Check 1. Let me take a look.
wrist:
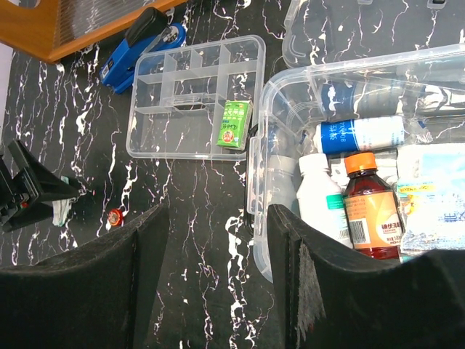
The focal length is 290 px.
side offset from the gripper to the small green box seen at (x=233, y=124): 1.2 cm right
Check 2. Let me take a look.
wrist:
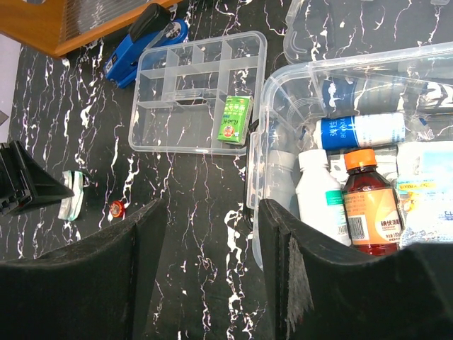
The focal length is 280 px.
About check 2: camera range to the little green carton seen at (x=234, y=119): 34.2 cm
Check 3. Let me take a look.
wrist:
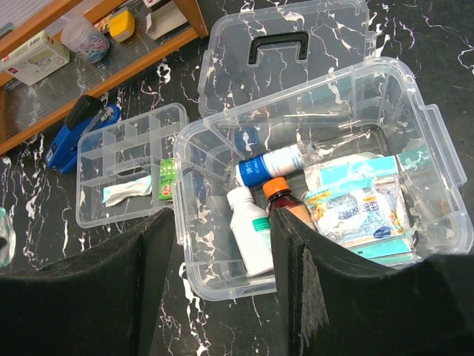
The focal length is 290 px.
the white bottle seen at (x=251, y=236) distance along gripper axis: 7.5 cm
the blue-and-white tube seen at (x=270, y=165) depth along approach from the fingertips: 14.9 cm
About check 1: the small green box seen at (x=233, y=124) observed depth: 34.8 cm
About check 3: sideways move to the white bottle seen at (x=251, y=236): 2.5 cm right
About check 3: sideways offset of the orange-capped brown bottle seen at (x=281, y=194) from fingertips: 6.0 cm right
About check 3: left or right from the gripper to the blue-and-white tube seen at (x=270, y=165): right
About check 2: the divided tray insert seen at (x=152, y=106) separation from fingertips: 32.3 cm
